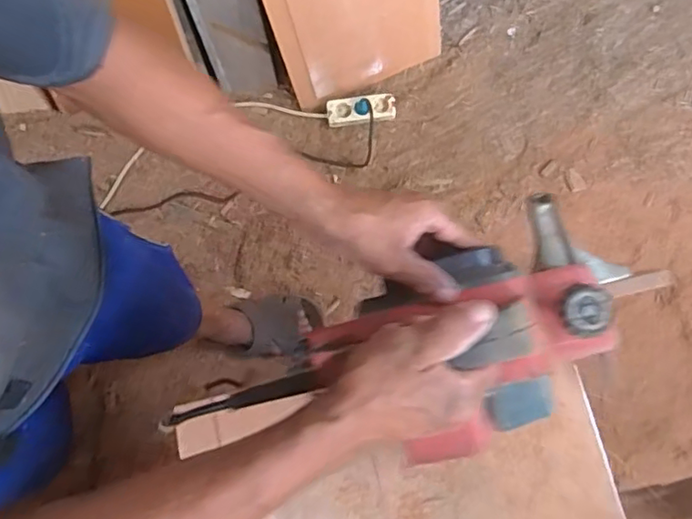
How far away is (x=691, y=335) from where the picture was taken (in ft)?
4.147

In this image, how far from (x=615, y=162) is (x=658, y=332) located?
1.274 ft

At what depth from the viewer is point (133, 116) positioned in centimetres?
43.5

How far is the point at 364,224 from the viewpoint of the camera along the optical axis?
0.447 m

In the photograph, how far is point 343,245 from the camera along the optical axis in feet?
1.502

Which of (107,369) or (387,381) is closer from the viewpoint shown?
(387,381)

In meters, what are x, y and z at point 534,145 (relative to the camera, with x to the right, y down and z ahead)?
(0.448, -0.278, 1.355)

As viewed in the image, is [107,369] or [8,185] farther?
[107,369]

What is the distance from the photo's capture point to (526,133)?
135.7 centimetres

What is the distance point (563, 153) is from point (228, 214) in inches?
30.94

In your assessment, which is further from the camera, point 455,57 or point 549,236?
point 455,57

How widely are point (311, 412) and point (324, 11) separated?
0.936m

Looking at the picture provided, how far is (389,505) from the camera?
545mm

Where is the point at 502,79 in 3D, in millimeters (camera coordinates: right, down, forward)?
(379, -443, 1366)

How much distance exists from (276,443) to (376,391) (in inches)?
2.79

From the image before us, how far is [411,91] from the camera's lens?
4.475 ft

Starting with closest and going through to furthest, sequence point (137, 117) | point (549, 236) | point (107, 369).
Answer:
point (137, 117) < point (549, 236) < point (107, 369)

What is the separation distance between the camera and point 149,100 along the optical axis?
42.4 centimetres

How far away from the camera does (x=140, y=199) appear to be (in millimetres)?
1309

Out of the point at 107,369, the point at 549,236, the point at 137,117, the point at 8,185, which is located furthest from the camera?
the point at 107,369

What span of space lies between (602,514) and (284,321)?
2.771 feet

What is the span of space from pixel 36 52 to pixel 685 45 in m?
1.519

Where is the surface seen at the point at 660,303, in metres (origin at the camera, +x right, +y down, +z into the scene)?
(0.670, 0.084, 1.263)
